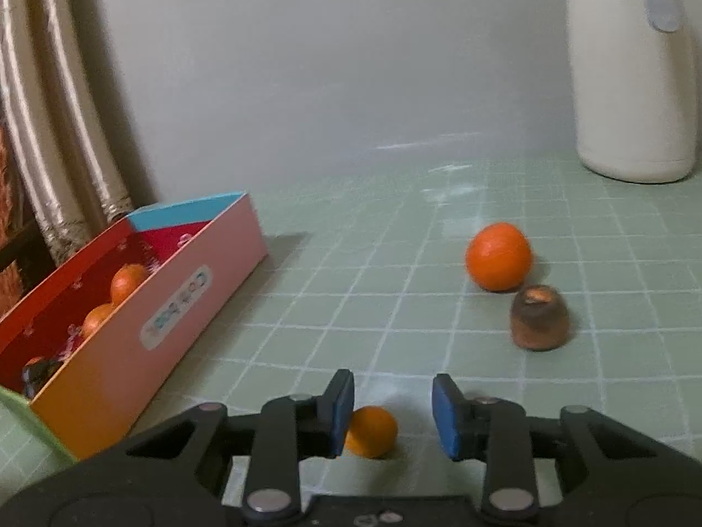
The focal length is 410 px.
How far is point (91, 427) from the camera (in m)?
0.157
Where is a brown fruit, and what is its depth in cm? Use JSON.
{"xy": [540, 317], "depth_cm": 17.2}
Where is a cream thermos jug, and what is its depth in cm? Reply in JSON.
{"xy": [634, 77], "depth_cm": 26.2}
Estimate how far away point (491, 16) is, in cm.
37.9
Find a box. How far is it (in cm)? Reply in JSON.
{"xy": [152, 317], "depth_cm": 20.9}
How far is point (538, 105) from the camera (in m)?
0.420
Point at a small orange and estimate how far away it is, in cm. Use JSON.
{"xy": [371, 432], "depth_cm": 14.3}
